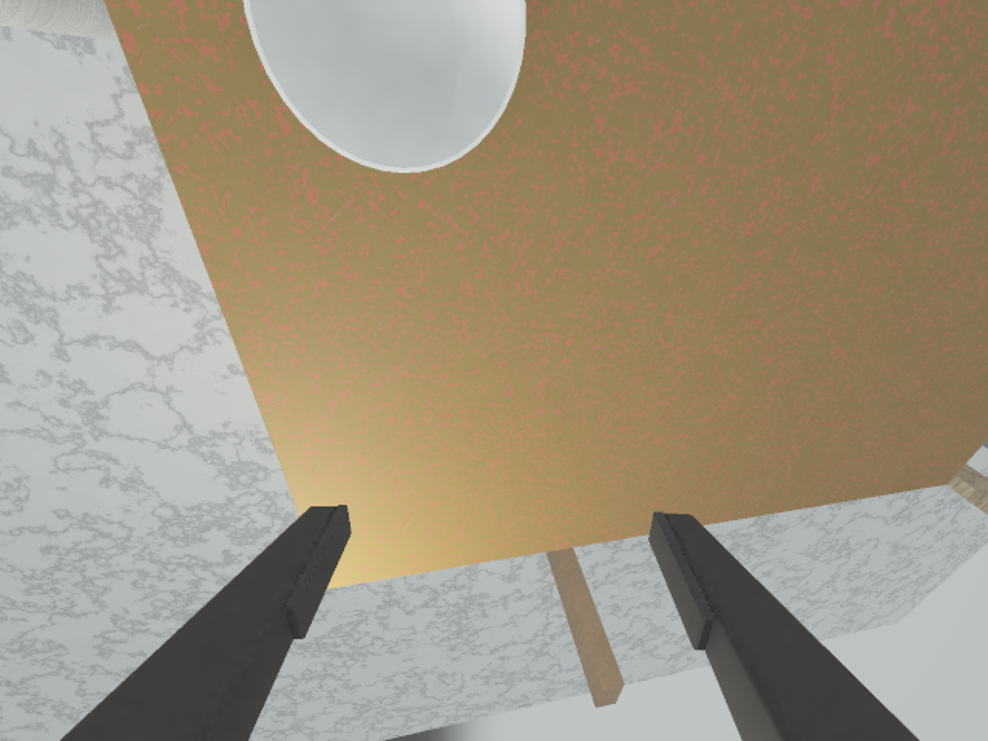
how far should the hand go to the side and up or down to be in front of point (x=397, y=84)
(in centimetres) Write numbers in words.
Seven centimetres left; fourteen centimetres up

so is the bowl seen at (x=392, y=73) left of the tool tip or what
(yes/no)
Yes

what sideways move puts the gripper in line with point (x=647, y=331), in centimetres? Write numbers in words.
Sixteen centimetres right

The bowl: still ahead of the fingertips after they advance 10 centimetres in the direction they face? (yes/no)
Yes

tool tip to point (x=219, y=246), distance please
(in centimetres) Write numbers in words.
Thirty-five centimetres

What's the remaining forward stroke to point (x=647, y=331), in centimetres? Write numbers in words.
Thirty-seven centimetres

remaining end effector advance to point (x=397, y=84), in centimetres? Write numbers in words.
Twenty-seven centimetres

